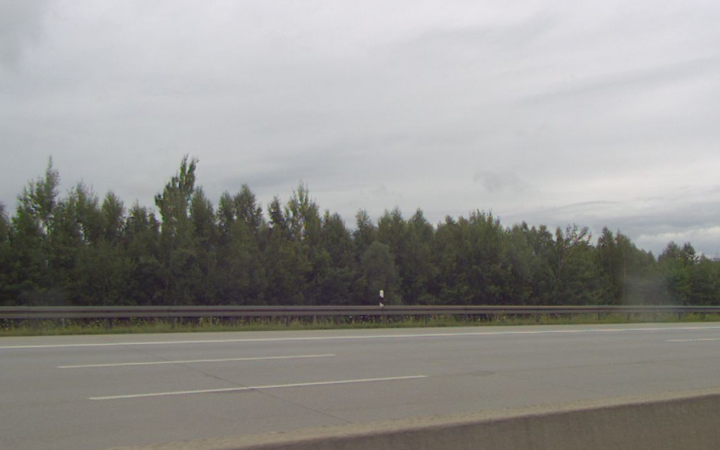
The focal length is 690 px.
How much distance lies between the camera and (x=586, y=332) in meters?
22.5

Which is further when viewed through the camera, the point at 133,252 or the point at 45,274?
the point at 133,252

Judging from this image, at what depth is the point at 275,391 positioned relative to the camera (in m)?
9.86

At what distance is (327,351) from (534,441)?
12.4 meters

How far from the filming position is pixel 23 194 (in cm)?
5226

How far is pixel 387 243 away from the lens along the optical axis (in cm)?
6890

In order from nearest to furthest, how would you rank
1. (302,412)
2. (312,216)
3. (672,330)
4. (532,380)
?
(302,412)
(532,380)
(672,330)
(312,216)

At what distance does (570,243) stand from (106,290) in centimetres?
5077

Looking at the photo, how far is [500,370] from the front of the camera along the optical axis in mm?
12844

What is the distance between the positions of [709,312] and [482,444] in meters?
38.0

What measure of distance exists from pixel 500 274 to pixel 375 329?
53444 mm

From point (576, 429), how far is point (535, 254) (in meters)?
76.2

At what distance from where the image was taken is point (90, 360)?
41.1ft

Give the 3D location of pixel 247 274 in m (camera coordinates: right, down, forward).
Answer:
(-9.61, 4.06, 58.41)

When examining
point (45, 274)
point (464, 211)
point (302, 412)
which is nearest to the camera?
point (302, 412)

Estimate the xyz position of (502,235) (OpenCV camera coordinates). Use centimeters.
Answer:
(1557, 117, 7778)

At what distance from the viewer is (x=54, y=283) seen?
5044cm

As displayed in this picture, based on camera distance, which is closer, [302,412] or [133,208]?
[302,412]

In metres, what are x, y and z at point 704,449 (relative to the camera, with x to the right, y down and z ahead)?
(1.86, 1.17, 3.81)

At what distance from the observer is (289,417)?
820 centimetres

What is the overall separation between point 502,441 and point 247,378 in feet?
28.2

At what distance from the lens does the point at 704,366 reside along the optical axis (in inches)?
578

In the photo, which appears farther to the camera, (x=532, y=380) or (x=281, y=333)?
(x=281, y=333)
